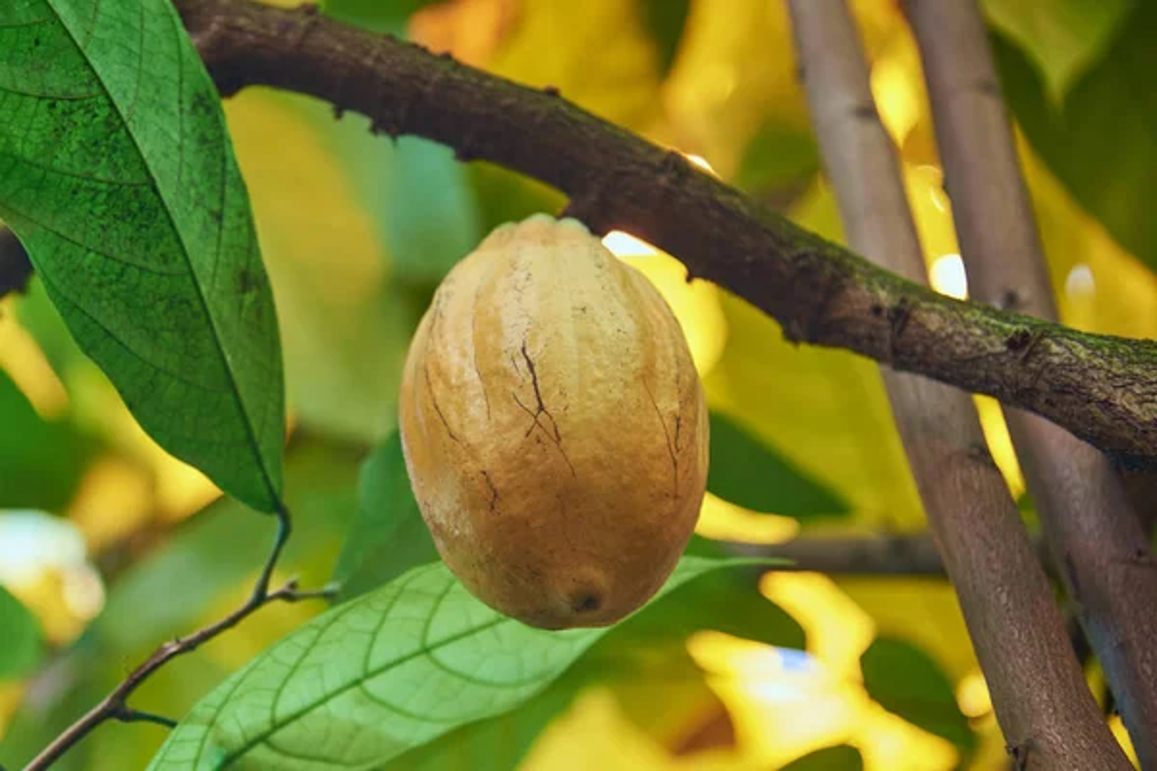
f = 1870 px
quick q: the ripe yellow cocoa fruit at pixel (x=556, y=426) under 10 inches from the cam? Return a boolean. False
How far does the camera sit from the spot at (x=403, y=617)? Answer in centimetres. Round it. 74 centimetres
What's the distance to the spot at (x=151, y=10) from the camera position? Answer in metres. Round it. 0.69 metres
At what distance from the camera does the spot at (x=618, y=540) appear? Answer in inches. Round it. 26 inches
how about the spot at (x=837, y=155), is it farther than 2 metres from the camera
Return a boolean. False
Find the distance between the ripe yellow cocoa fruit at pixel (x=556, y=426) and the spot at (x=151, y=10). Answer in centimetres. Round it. 22 centimetres
